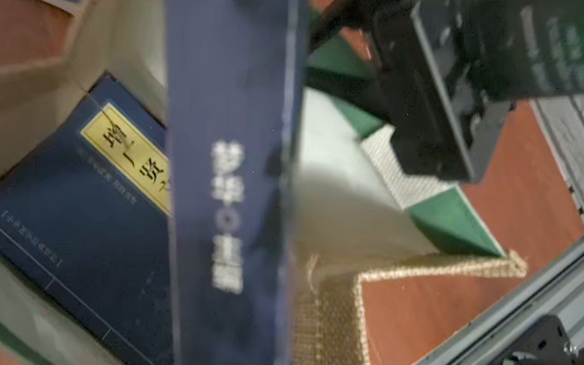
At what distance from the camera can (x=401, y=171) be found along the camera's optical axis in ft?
0.708

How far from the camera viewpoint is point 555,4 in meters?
0.143

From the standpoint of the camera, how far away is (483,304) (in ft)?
1.788

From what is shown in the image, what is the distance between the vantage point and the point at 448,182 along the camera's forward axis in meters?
0.191

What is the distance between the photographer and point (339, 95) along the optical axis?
0.219 m

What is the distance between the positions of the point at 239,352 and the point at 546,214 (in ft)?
2.167

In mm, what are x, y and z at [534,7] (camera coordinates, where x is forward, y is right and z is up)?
(146, 78, 54)

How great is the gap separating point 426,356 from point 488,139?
0.366 m

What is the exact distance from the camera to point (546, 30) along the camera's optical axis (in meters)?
0.149

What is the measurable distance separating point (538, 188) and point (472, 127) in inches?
20.47

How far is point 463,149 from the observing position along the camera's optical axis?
0.563ft

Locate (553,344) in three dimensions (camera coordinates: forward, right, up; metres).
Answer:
(0.563, 0.287, -0.163)

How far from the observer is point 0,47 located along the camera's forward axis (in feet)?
1.089

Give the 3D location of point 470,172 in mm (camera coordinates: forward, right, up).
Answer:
(176, 66, 5)

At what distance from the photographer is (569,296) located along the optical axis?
0.603 metres
